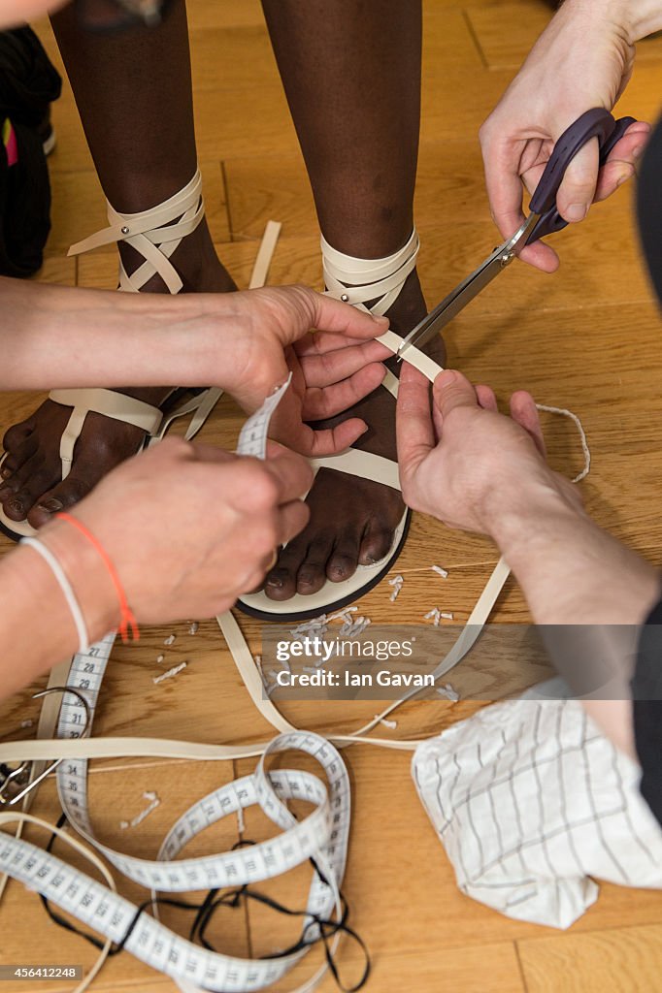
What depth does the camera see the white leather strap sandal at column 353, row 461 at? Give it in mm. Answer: Roughly 927 millimeters
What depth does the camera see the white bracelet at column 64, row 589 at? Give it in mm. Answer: Roughly 685 millimeters
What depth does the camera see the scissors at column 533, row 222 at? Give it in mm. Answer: Roughly 818 millimeters
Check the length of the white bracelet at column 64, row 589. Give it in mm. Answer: Roughly 58 millimeters
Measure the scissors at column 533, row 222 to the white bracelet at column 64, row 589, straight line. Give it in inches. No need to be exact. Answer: Roughly 13 inches
